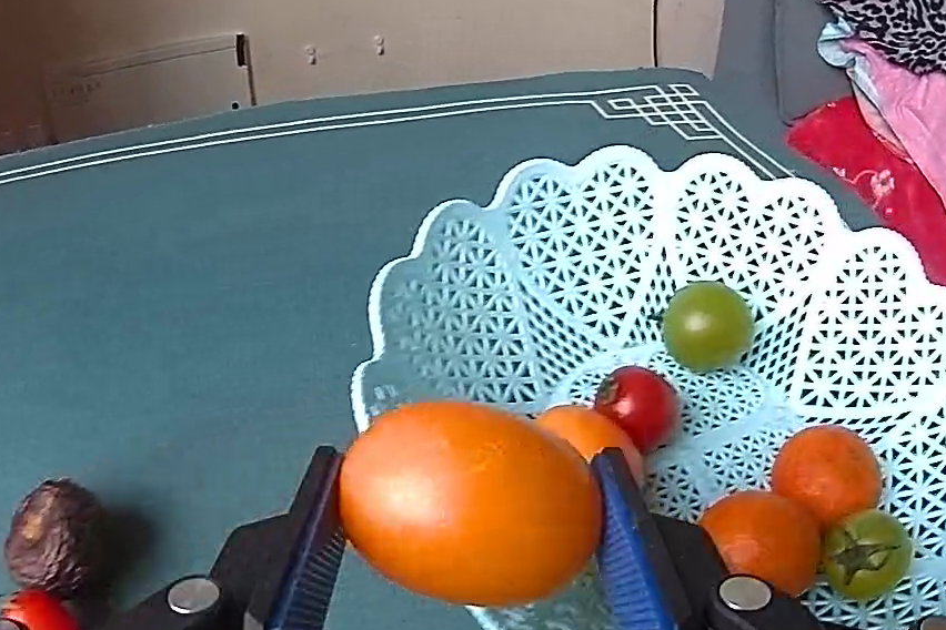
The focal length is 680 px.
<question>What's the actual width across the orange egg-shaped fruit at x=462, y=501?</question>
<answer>around 1.6in</answer>
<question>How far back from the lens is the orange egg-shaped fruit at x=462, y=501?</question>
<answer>around 3.8in</answer>
